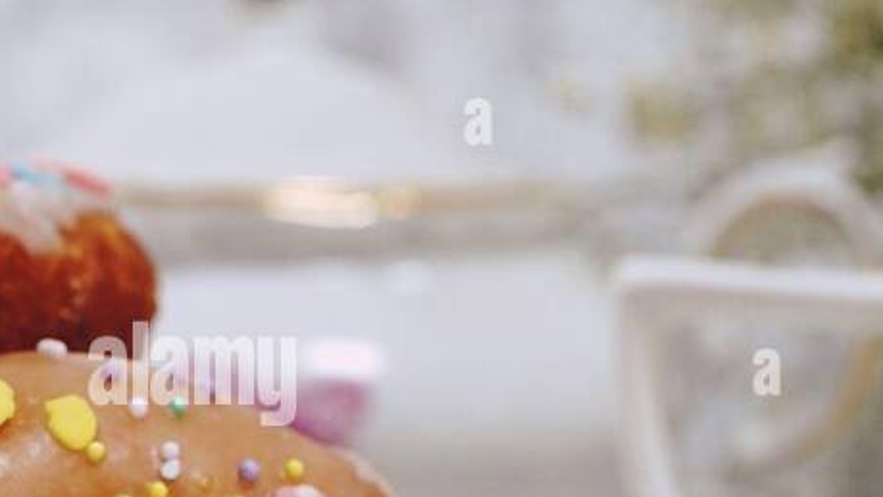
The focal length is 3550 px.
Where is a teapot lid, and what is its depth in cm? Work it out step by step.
Pixel: (270, 87)
Endpoints: (93, 99), (456, 114)
Size in the image = √((456 - 93)² + (114 - 99)²) = 363 px
Real size ≈ 5.4 cm
Depth = focal length × real size / size in the image = 3550 × 5.4 / 363 = 52.8 cm
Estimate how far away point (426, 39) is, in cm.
63.2
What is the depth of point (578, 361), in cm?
51.2
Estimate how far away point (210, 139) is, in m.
0.515
